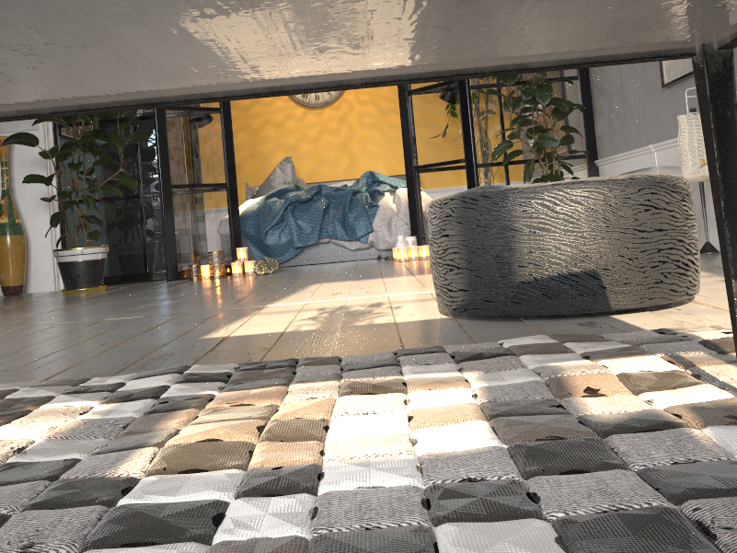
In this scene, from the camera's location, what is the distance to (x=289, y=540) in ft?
2.31

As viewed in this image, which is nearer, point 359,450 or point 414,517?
point 414,517

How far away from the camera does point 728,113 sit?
0.97 m

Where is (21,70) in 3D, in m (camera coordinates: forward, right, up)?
(0.77, -0.34, 0.20)

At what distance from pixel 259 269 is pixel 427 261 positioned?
112 centimetres

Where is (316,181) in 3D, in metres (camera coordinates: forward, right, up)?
(8.60, -0.55, 1.01)

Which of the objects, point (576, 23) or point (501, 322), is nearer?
point (576, 23)

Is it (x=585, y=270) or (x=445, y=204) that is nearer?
(x=585, y=270)

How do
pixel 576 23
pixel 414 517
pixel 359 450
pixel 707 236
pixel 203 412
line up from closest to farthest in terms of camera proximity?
pixel 414 517 < pixel 576 23 < pixel 359 450 < pixel 203 412 < pixel 707 236

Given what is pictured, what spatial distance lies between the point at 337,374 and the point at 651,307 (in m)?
1.04

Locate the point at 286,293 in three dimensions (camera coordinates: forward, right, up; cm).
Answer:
(372, -37, -7)

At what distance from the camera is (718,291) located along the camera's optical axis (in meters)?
2.37

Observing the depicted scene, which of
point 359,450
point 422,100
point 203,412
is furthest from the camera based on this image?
point 422,100

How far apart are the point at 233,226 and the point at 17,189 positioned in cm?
159

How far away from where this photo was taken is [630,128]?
515cm

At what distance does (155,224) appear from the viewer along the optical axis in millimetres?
5977

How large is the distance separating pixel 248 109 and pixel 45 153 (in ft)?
11.7

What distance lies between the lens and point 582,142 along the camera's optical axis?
234 inches

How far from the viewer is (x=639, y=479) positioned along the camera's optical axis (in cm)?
79

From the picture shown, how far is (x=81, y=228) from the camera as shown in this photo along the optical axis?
219 inches

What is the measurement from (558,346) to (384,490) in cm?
79

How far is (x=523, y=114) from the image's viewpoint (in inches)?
234

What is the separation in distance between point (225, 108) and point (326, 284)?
2.41 metres
